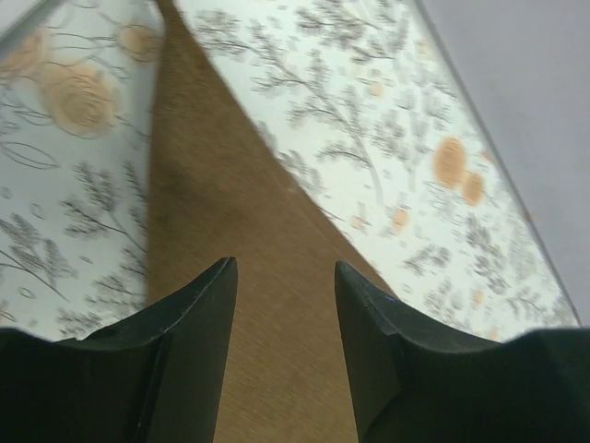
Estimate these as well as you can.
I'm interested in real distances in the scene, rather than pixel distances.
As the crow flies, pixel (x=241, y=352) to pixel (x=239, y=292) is four centimetres.
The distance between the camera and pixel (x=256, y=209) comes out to twenty-one centimetres.
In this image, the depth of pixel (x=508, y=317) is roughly thirty-seven centimetres.
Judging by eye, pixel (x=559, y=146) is twenty-nine centimetres from the camera.
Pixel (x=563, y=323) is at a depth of forty-four centimetres.
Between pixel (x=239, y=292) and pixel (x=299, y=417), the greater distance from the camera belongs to pixel (x=299, y=417).
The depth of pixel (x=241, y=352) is twenty-two centimetres.
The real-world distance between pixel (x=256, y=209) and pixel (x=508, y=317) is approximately thirty-one centimetres.
